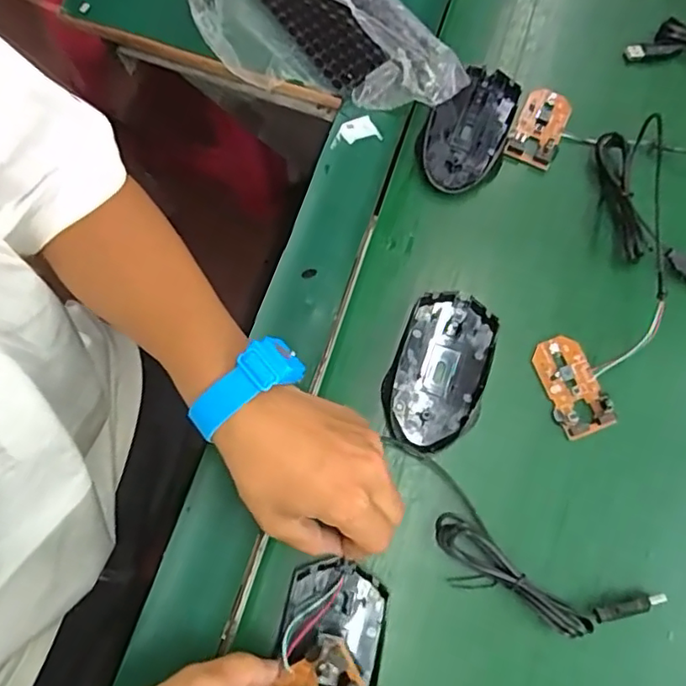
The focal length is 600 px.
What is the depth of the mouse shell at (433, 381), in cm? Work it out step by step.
Edges: (470, 296), (413, 448)
Real size ≈ 11.1 cm
Size in the image = √((470 - 413)² + (448 - 296)²) = 162 px
Distance = focal length · real size / size in the image = 600 · 11.1 / 162 = 41.1 cm
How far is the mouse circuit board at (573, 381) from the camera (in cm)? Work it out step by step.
Edges: (550, 338), (593, 433)
Real size ≈ 7.2 cm
Size in the image = √((593 - 550)² + (433 - 338)²) = 104 px
Distance = focal length · real size / size in the image = 600 · 7.2 / 104 = 41.5 cm
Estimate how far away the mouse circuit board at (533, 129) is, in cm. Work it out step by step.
Edges: (554, 91), (524, 163)
Real size ≈ 6.1 cm
Size in the image = √((554 - 524)² + (163 - 91)²) = 78 px
Distance = focal length · real size / size in the image = 600 · 6.1 / 78 = 46.9 cm
